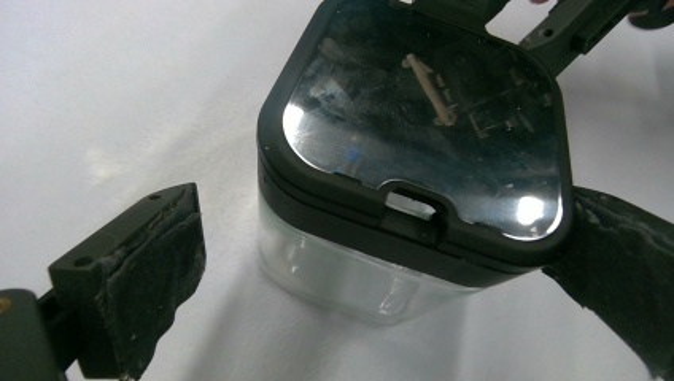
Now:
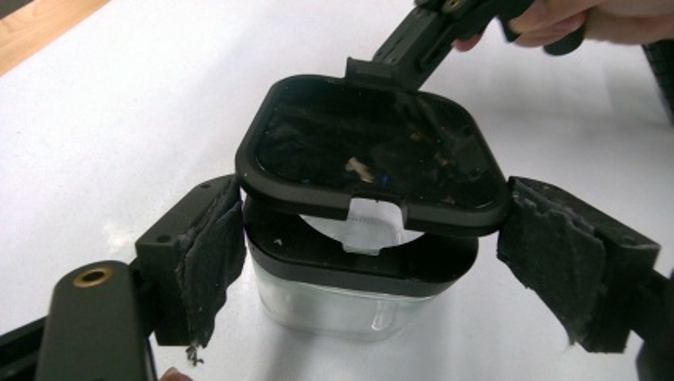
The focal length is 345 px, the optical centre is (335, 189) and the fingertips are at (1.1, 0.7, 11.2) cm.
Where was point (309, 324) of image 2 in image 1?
[307, 290]
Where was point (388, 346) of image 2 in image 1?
[394, 333]
